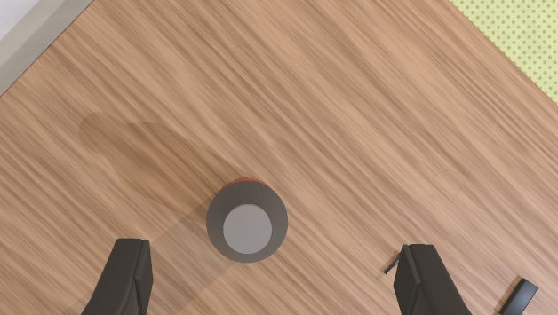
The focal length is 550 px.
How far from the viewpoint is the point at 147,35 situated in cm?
47.2

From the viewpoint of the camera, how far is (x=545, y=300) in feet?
1.617

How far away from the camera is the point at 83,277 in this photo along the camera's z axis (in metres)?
0.467

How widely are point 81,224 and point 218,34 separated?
0.668 feet

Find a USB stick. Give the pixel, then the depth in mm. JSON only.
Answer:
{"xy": [514, 305], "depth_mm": 483}

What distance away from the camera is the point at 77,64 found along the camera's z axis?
0.468 meters

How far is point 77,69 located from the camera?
468mm

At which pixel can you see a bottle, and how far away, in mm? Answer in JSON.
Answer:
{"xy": [247, 220], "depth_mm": 337}

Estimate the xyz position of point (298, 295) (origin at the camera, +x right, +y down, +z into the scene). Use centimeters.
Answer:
(1.7, 12.1, 47.9)

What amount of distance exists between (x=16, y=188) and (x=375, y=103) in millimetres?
321

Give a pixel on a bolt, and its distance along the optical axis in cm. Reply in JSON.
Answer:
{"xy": [392, 264], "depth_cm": 48.0}

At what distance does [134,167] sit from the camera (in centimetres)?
47.0

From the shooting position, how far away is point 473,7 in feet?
4.548

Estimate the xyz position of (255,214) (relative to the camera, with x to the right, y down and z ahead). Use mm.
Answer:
(-15, 35, 337)

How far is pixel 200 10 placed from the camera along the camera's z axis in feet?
1.559
